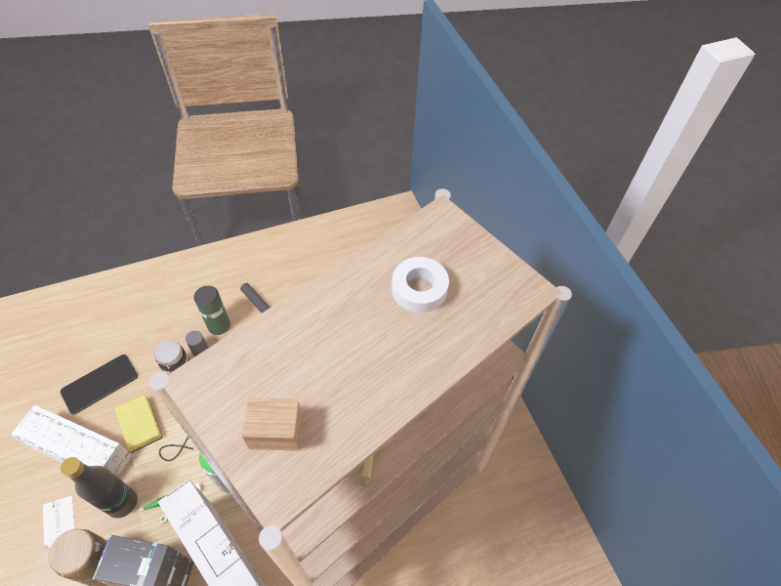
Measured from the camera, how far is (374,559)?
1.09 meters

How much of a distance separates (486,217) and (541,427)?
17.96 inches

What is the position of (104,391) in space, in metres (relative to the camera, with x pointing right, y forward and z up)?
(-0.618, 1.262, -0.212)

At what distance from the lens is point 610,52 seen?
3329 millimetres

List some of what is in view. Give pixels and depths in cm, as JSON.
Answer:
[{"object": "bottle", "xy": [100, 487], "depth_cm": 101.0}, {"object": "can", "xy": [212, 310], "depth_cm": 126.5}]

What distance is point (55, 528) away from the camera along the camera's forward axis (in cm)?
111.2

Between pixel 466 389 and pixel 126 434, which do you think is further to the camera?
pixel 126 434

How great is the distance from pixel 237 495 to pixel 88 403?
0.53m

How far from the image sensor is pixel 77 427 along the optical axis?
114.8cm

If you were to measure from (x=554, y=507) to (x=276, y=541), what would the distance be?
80.6 centimetres

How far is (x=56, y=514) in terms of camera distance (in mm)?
1127

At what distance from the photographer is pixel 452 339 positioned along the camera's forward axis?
2.031ft

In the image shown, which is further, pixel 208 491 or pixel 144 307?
pixel 144 307

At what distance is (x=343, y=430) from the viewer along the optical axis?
56.1cm

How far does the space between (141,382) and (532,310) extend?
97.1 cm

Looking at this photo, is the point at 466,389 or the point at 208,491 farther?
the point at 208,491

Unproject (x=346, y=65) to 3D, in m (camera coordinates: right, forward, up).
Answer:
(-0.244, 3.200, 1.246)

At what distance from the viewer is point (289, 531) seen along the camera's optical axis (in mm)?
659
